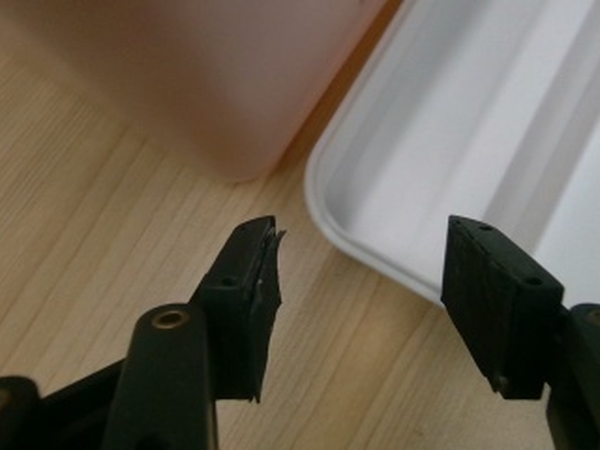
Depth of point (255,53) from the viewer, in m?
0.10 meters
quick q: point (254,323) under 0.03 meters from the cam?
no
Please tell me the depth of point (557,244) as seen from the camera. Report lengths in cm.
15 centimeters
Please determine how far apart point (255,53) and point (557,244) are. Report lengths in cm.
13 centimeters
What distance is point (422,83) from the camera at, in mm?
167 millimeters
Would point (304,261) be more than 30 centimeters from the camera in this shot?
no
